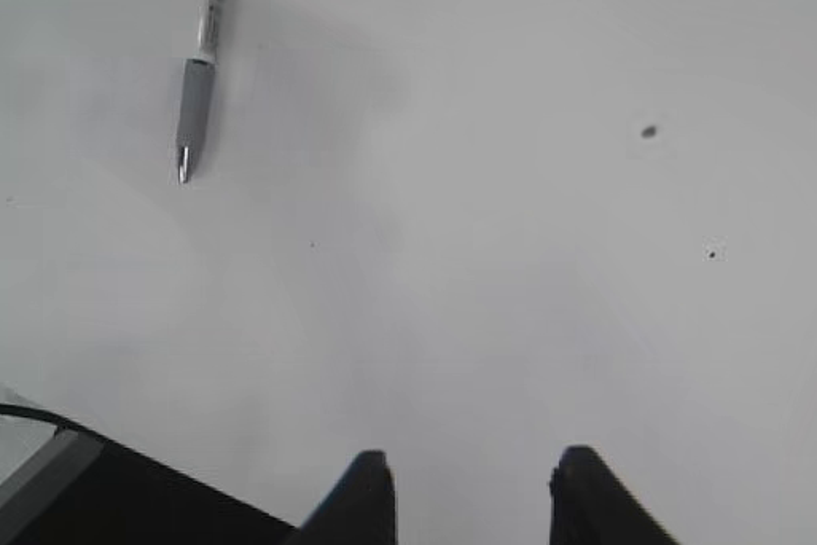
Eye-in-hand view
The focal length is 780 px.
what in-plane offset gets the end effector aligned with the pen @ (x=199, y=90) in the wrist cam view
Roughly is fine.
0.12 m to the left and 0.02 m up
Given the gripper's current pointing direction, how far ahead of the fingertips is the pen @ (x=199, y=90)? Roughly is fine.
0.27 m
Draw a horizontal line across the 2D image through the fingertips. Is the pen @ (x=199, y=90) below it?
no
